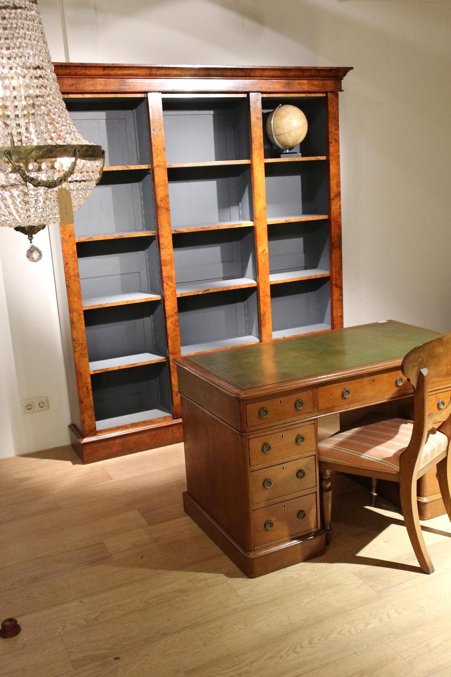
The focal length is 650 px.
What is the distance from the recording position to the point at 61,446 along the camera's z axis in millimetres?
4398

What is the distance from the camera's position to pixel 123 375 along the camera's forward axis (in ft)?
14.7

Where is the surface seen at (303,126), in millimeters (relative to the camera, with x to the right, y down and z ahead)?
(537, -1464, 4484)

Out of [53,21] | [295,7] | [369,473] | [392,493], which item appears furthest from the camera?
[295,7]

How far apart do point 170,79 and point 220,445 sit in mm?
2368

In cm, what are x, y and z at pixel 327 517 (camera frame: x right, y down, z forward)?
(46, 81, 293)

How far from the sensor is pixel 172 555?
2971 millimetres

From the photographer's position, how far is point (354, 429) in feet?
9.70

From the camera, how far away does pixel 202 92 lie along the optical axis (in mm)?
4148

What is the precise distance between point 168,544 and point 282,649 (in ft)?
2.93

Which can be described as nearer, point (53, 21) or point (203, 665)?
point (203, 665)

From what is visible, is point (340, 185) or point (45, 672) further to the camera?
point (340, 185)

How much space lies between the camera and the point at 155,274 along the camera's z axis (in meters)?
4.28

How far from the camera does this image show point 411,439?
101 inches

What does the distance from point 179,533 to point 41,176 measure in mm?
1979

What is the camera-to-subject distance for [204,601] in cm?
262

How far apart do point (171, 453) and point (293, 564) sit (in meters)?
1.52

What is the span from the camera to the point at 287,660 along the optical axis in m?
2.27

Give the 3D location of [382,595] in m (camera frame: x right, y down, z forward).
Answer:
(0.63, 1.02, 2.58)

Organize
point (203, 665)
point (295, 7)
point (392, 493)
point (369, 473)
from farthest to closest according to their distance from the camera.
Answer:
point (295, 7), point (392, 493), point (369, 473), point (203, 665)

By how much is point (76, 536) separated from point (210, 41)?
329cm

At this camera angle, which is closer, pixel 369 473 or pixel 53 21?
pixel 369 473

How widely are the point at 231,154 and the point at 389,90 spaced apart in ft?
4.90
